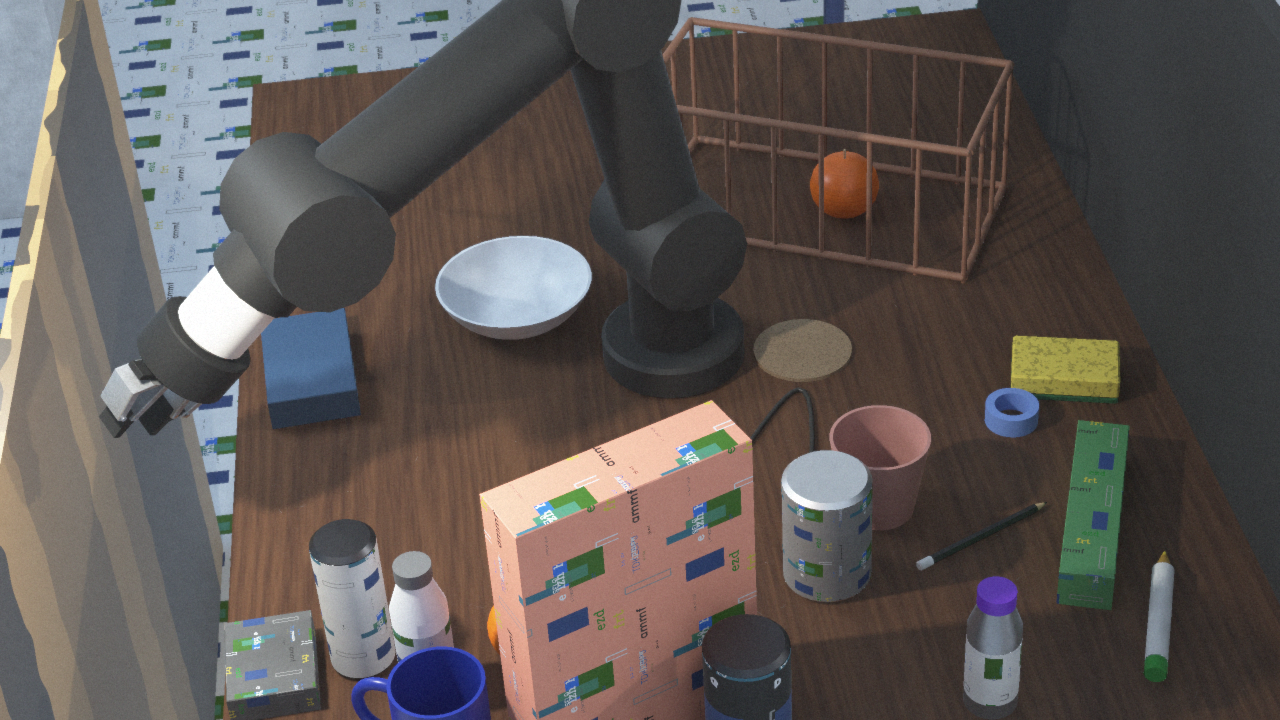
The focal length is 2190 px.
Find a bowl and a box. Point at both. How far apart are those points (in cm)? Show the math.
Bowl: at (513, 286), depth ≈ 219.8 cm
Box: at (622, 570), depth ≈ 158.6 cm
Offset in the image plane ≈ 25.3 cm
Depth offset = 219.8 - 158.6 = 61.2 cm
Total distance = sqrt(offset in the image plane^2 + depth offset^2) = sqrt(25.3^2 + 61.2^2) = 66.2 cm
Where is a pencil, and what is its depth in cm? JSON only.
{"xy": [979, 536], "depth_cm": 186.9}
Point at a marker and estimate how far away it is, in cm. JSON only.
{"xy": [1159, 620], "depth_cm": 176.3}
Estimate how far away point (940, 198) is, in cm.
229.3
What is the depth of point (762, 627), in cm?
163.4
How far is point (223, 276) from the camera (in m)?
1.720
